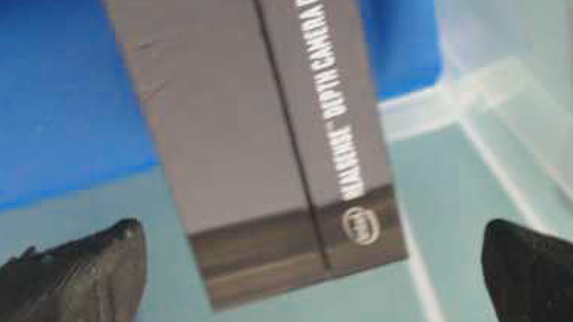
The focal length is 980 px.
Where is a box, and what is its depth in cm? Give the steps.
Location: (237, 48)
Opposite edges: (132, 80), (360, 16)
Size in the image = sqrt((360 - 132)**2 + (80 - 16)**2) = 237 px
Physical size ~ 5.2 cm
Depth = focal length * physical size / size in the image = 980 * 5.2 / 237 = 21.5 cm
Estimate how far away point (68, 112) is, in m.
0.313
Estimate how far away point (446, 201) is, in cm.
29.4
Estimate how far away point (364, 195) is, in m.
0.239
